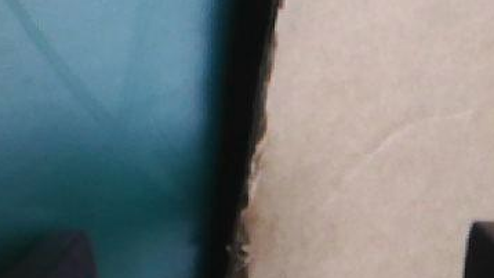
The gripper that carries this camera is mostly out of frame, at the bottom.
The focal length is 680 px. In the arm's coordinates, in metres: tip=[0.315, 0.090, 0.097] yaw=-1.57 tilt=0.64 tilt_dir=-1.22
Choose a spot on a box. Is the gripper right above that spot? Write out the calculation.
Box: at (417, 75)
Spot straight below the gripper: (195, 227)
Gap right in the image ≈ 0.070 m
Gap up in the image ≈ 0.026 m
Image right, in the arm's axes = (cos(yaw), sin(yaw)) = (cos(-1.57), sin(-1.57)) = (0.001, -1.000)
Image up, in the arm's axes = (-sin(yaw), cos(yaw)) = (1.000, 0.001)
Move = gap right · image right + gap up · image up = 0.070 · (0.001, -1.000) + 0.026 · (1.000, 0.001) = (0.026, -0.070) m
Goal = tip + move = (0.315, 0.090) + (0.026, -0.070) = (0.341, 0.020) m
Distance to move = √(0.026² + (-0.070)²) = 0.075 m
Lined up (within 0.02 m)? 0.075 ≥ 0.02, so no
